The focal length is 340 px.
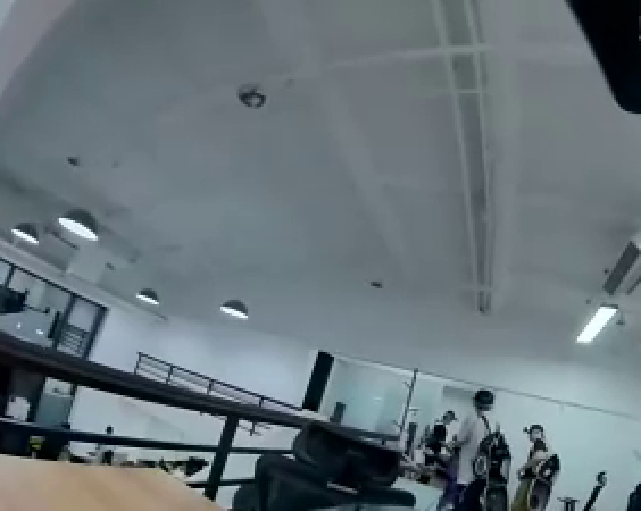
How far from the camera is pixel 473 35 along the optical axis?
184.3 centimetres

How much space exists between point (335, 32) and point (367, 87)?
1.657ft

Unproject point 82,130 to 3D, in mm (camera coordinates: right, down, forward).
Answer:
(-2956, -1679, 3971)

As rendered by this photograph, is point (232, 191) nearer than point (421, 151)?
No

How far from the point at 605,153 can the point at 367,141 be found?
2.078 meters

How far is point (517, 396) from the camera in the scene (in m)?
4.329

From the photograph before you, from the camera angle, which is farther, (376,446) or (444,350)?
(444,350)

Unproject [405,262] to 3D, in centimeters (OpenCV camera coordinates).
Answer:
(120.6, 7.4, 483.5)

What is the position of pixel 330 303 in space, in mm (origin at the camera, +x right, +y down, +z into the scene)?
(167, 807, 5850)

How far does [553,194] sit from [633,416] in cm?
384.9

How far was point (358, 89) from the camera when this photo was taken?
111.26 inches

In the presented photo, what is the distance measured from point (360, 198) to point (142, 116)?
2.587m

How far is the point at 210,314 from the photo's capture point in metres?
6.338

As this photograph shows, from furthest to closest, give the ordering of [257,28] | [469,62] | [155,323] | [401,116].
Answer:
[155,323] → [401,116] → [257,28] → [469,62]

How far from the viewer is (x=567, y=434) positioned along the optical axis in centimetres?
380.7

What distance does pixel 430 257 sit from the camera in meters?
4.575

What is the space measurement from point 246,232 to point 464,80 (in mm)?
3811

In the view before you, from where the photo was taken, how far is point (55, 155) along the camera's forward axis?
4.478 meters

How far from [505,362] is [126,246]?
270.60 inches

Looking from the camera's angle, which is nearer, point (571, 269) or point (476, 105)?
point (476, 105)

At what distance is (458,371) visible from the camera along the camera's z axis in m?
4.769

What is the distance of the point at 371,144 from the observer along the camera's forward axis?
10.835 ft

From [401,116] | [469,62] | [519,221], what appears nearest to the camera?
[469,62]
